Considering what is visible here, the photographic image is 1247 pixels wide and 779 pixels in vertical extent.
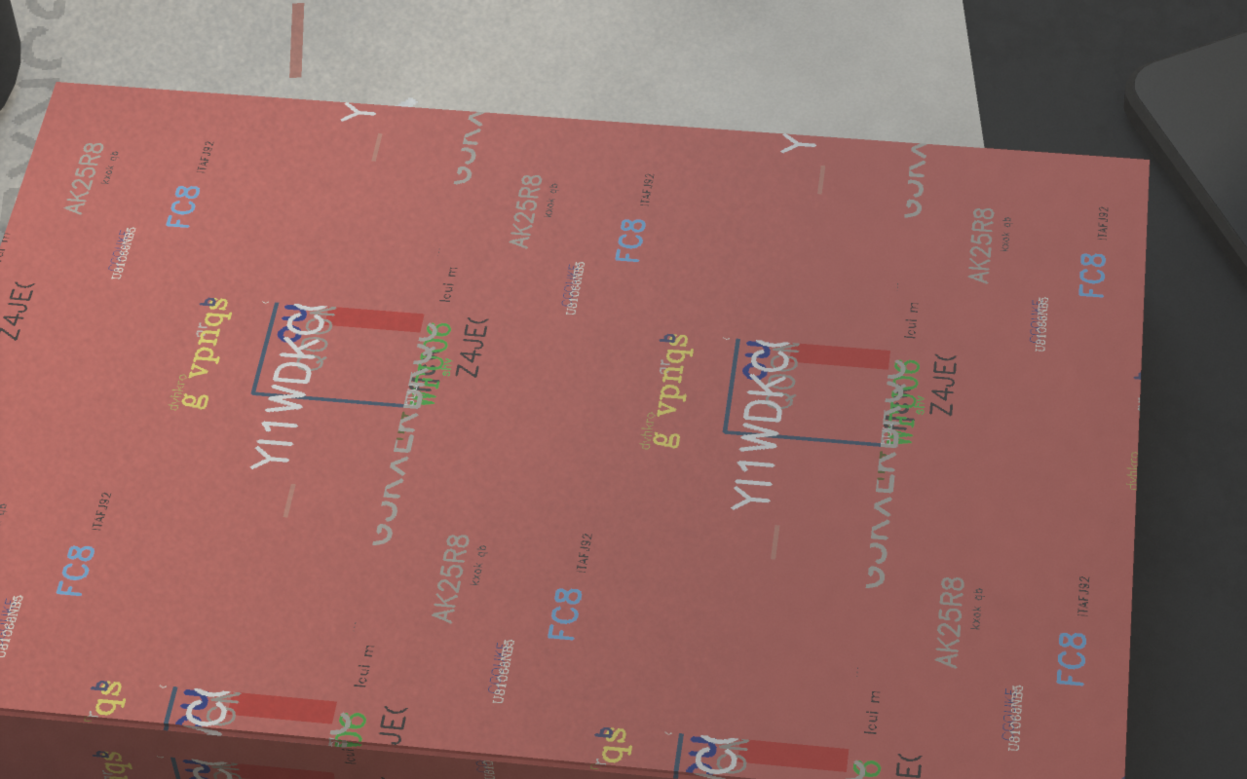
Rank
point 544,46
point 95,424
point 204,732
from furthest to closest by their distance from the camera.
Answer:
1. point 544,46
2. point 95,424
3. point 204,732

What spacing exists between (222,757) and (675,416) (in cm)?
11.7

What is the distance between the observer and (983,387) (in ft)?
2.17

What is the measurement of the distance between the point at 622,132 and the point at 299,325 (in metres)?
0.09

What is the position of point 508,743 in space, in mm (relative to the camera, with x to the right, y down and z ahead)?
(-22, 68, 612)

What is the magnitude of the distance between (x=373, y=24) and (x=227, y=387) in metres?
0.15

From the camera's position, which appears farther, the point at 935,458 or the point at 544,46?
the point at 544,46

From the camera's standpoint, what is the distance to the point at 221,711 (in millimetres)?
619

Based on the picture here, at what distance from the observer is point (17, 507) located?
25.66 inches

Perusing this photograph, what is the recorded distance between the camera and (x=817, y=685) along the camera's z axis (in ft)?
2.03

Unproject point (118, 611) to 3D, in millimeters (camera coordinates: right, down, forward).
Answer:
(-100, 44, 635)

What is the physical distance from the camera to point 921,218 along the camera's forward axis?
693 millimetres

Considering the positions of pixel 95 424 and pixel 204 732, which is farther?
pixel 95 424

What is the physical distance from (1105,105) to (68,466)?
26.4cm

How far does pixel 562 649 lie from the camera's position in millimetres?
625

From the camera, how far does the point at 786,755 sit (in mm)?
608

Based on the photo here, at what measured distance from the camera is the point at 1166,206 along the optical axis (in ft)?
2.43

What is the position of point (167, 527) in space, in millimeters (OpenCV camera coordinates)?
(-92, 28, 647)

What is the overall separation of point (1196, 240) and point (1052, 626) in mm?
143

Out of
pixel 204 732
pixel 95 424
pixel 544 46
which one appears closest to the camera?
pixel 204 732

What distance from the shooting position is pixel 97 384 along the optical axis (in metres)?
0.67

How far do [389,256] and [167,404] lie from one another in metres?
0.06
